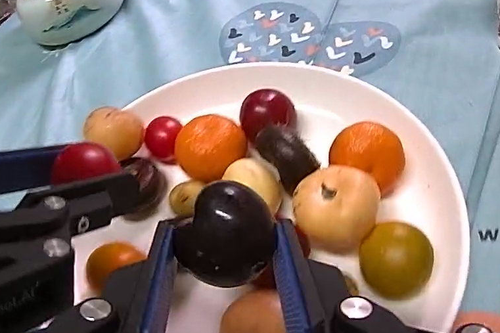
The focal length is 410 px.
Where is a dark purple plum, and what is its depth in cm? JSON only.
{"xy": [227, 234], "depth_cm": 10.7}
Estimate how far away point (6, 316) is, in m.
0.07
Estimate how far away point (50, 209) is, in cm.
11.0
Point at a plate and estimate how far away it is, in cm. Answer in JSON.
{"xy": [432, 189], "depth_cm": 21.0}
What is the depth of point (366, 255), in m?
0.18
